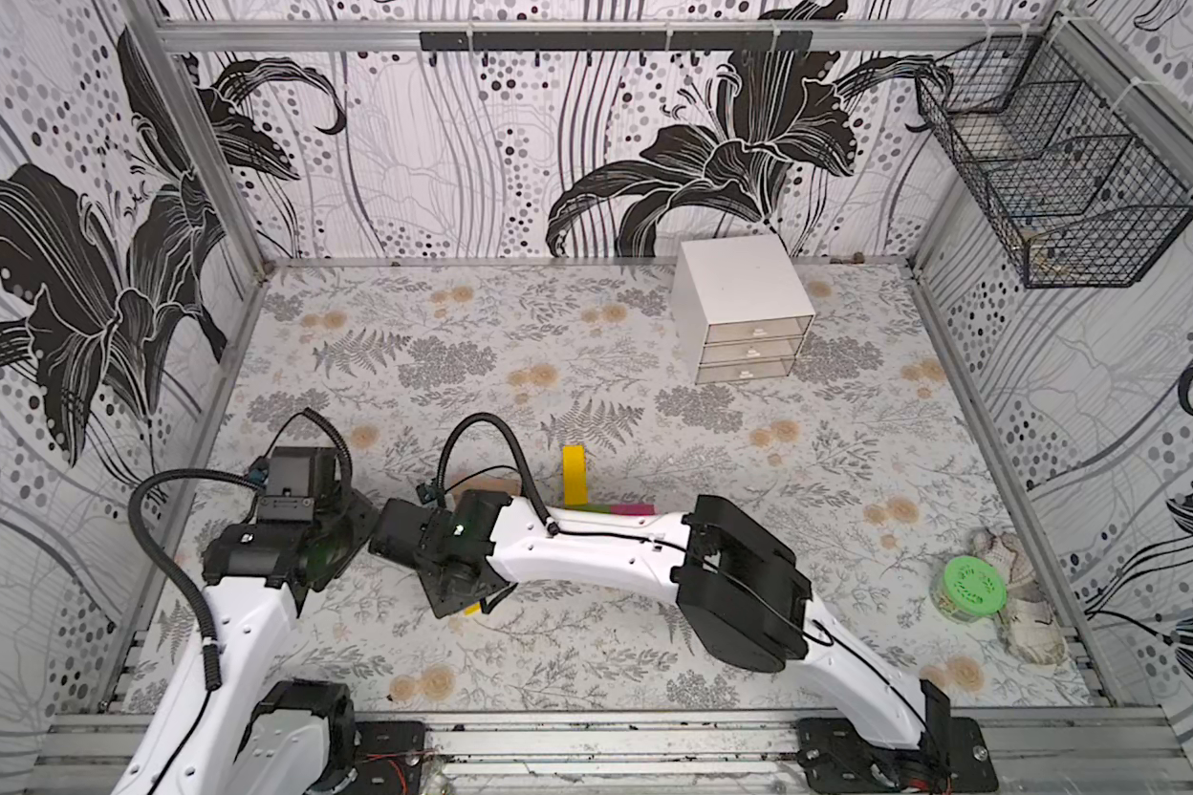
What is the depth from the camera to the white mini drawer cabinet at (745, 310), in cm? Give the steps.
Opposite edges: (742, 239), (748, 381)
Physical size ~ 21.7 cm
Apparent size = sqrt((748 - 742)**2 + (381 - 239)**2) = 142 px
Focal length ~ 700 px
Depth = focal length * physical size / apparent size = 700 * 21.7 / 142 = 107.0 cm
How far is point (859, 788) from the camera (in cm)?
73.1
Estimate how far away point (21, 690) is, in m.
0.74
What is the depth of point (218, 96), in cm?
102.1
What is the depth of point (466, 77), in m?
1.01
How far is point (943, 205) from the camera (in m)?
1.17
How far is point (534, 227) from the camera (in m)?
1.23
